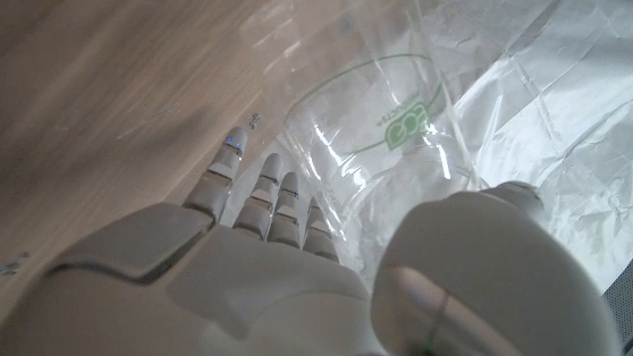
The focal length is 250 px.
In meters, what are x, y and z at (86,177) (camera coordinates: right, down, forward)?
(-0.123, 0.000, 0.128)

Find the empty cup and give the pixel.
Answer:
(383,126)

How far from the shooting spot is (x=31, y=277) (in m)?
0.153

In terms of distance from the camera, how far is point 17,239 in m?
0.118

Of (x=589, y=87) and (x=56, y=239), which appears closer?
(x=56, y=239)

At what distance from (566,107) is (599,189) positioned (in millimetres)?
225

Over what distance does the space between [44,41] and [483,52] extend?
0.732 meters

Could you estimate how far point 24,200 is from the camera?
10.4 centimetres

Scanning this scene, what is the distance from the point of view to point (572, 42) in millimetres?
612

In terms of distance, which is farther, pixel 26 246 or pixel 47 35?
pixel 26 246

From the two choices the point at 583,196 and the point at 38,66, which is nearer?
the point at 38,66

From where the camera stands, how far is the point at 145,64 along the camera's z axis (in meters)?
0.107

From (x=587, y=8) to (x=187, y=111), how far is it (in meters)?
0.879

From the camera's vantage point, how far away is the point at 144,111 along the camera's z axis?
130 millimetres

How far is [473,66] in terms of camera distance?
1.957ft

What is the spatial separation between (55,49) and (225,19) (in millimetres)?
76

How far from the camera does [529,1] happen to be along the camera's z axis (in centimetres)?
60.7

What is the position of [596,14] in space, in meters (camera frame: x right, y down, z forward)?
(0.629, -0.341, 0.614)
